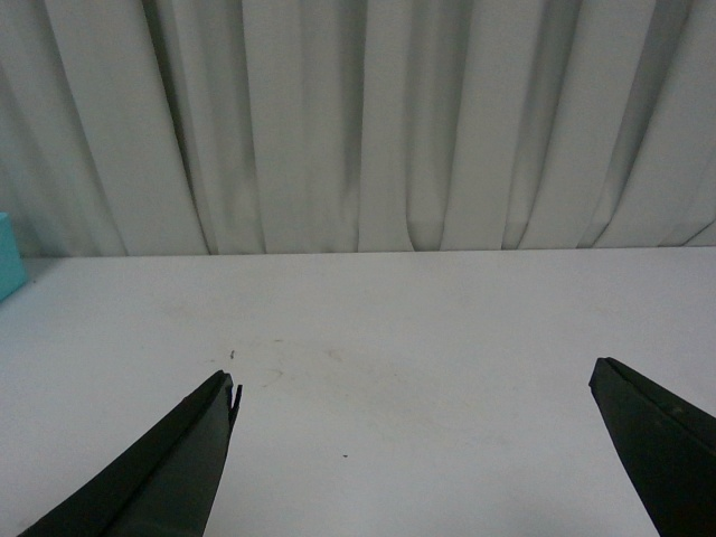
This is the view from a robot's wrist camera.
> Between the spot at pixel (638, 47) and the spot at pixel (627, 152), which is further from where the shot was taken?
The spot at pixel (627, 152)
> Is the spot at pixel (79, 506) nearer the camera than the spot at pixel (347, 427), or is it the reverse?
The spot at pixel (79, 506)
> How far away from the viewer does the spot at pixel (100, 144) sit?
Roughly 53.3 centimeters
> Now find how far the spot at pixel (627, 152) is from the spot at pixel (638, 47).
Roughly 12.5 centimeters
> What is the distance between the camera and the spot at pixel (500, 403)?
Roughly 42.7 centimeters
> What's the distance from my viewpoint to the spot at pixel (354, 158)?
Roughly 56.1 centimeters
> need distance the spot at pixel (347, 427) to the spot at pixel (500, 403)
Roughly 14.9 centimeters
